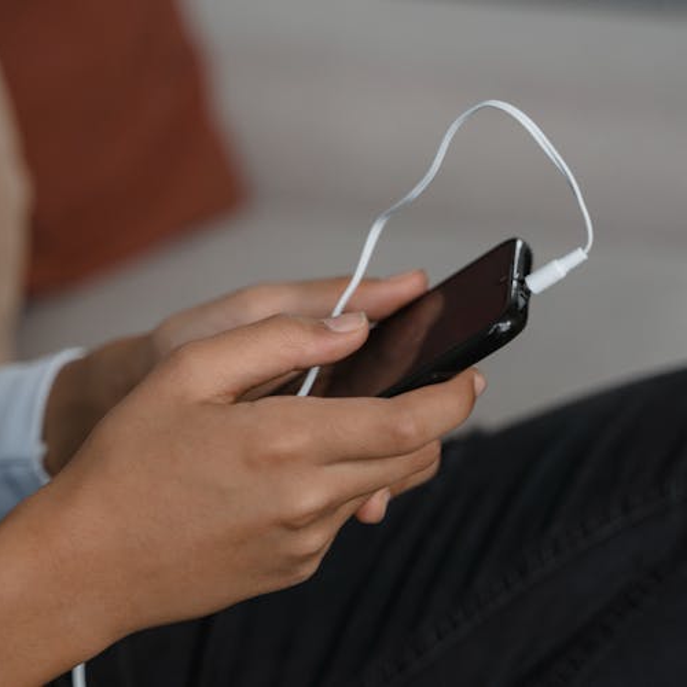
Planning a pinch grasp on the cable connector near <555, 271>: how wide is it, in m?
Roughly 0.008 m.
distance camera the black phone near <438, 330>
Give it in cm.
I'd say 63.3 cm.
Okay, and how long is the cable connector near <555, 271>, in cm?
That's around 2.4 cm.
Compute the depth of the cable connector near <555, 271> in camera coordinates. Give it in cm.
It's 63.2 cm away.
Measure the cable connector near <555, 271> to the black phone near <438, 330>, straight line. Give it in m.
~0.046 m
